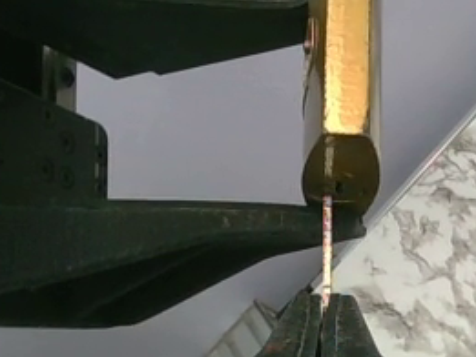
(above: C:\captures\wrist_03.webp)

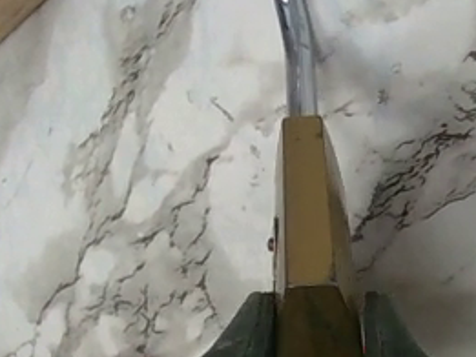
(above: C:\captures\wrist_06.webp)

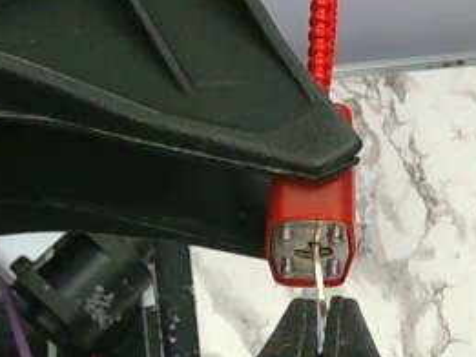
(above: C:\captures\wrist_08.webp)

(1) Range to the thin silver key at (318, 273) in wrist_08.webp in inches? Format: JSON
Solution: {"estimate_in": 6.2}
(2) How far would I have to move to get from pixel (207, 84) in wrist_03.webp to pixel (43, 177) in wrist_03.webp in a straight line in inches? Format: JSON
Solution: {"estimate_in": 17.9}
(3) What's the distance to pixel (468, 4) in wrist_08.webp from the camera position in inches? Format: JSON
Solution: {"estimate_in": 29.7}
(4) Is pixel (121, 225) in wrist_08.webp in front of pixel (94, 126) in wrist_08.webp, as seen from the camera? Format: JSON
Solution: {"estimate": false}
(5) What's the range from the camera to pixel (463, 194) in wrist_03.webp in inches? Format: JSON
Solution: {"estimate_in": 25.0}
